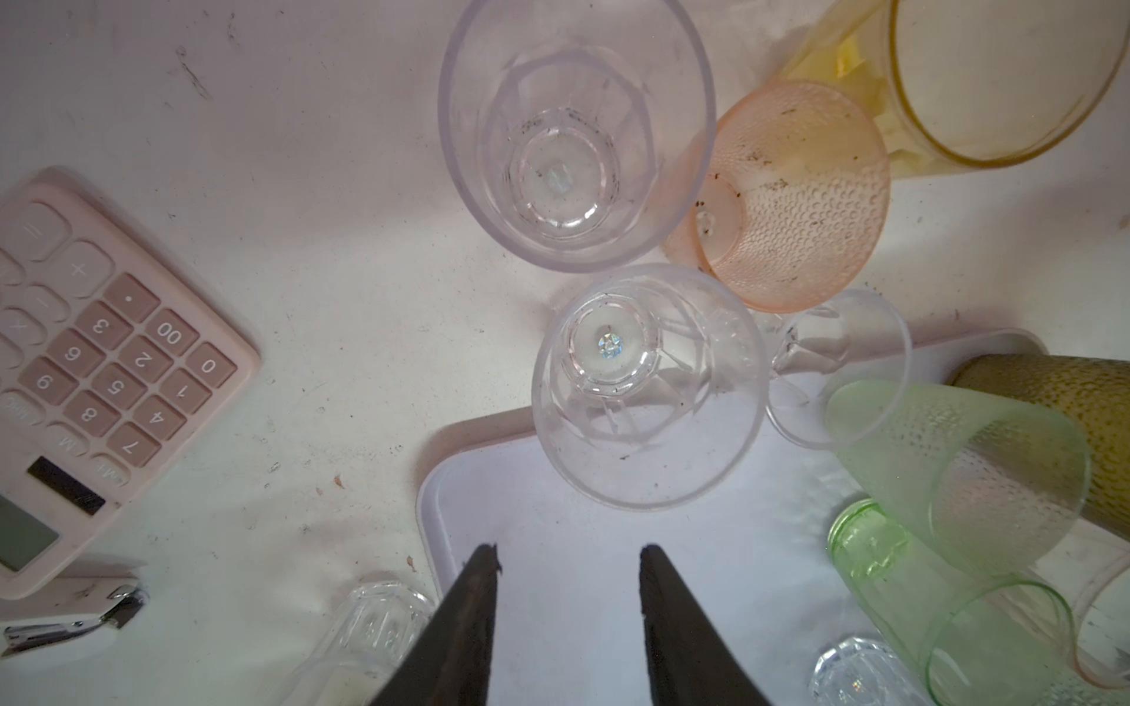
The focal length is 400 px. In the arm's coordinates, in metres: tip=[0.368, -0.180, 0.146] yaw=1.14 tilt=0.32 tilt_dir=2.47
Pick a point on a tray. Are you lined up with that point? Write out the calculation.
Tray: pixel (743, 540)
Going straight down, the gripper lands at: (545, 403)
Error right in the picture ~ 0.126 m
Error up in the picture ~ -0.090 m
Picture right, in the arm's axes = (cos(yaw), sin(yaw)) = (cos(1.14), sin(1.14)) = (0.418, 0.909)
Picture up, in the arm's axes = (-sin(yaw), cos(yaw)) = (-0.909, 0.418)
Move = error right * picture right + error up * picture up = 0.126 * (0.418, 0.909) + (-0.090) * (-0.909, 0.418) = (0.134, 0.077) m
New position = tip + move = (0.368, -0.180) + (0.134, 0.077) = (0.502, -0.103) m
Length of the move = sqrt(0.134**2 + 0.077**2) = 0.155 m
Lined up (within 0.02 m)? 0.155 >= 0.02, so no
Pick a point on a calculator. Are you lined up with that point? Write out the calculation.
Calculator: pixel (123, 361)
Going straight down, the gripper lands at: (545, 403)
Error right in the picture ~ -0.201 m
Error up in the picture ~ 0.030 m
Picture right, in the arm's axes = (cos(yaw), sin(yaw)) = (cos(1.14), sin(1.14)) = (0.418, 0.909)
Picture up, in the arm's axes = (-sin(yaw), cos(yaw)) = (-0.909, 0.418)
Move = error right * picture right + error up * picture up = -0.201 * (0.418, 0.909) + 0.030 * (-0.909, 0.418) = (-0.111, -0.170) m
New position = tip + move = (0.368, -0.180) + (-0.111, -0.170) = (0.257, -0.350) m
Length of the move = sqrt((-0.111)**2 + (-0.170)**2) = 0.203 m
Lined up (within 0.02 m)? 0.203 >= 0.02, so no
